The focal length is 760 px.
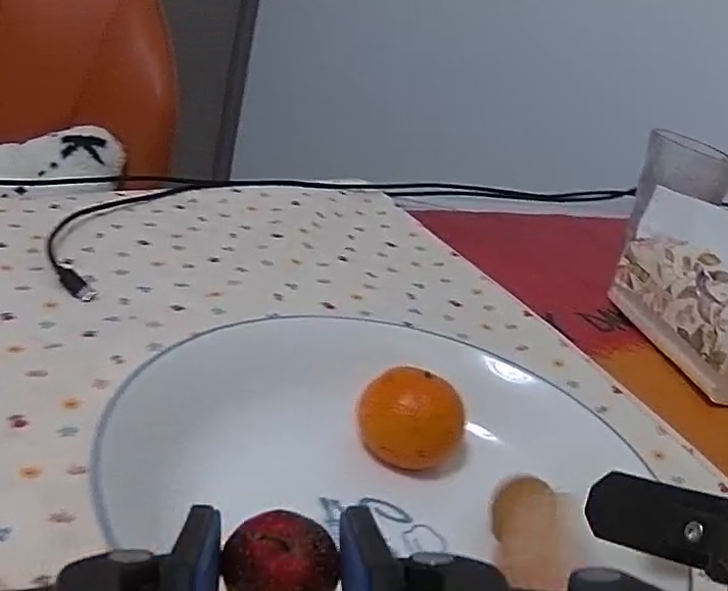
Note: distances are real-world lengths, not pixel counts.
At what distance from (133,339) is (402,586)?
271 mm

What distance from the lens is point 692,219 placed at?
0.51 metres

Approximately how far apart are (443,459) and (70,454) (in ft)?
0.48

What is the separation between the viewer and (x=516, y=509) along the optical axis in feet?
0.86

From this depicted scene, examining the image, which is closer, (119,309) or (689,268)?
(119,309)

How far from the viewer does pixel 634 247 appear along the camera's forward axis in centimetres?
53.1

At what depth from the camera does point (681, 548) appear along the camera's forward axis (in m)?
0.15

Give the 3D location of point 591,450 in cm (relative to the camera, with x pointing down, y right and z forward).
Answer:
(6.2, 9.5, 29.9)

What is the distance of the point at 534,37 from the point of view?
1.09 meters

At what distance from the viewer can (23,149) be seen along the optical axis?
0.73 metres

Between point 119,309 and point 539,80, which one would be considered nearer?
point 119,309

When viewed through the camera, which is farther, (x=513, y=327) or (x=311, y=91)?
(x=311, y=91)

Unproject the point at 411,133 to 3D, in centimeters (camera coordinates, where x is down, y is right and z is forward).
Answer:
(-29.1, 8.8, 134.4)

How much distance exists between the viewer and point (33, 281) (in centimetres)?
38.4

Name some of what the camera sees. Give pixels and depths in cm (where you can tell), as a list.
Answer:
- tissue pack (708, 306): 45.1 cm
- glass (687, 174)
- white plate (212, 398): 28.4 cm
- small dark red fruit (281, 567): 12.9 cm
- orange mandarin (411, 419): 28.9 cm
- small brown fruit (524, 507): 26.4 cm

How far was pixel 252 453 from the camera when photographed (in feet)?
0.93

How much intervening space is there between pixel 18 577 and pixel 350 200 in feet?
1.44

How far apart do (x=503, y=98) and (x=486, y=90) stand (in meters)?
0.04
